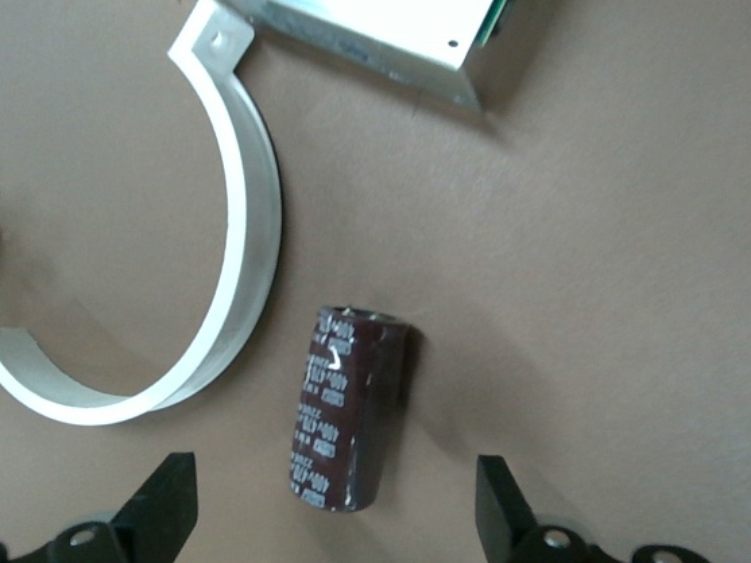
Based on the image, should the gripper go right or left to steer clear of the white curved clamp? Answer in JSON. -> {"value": "right"}
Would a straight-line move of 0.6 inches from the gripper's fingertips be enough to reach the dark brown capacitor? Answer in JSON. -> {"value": false}
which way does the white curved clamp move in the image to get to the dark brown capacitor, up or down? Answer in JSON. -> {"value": "down"}
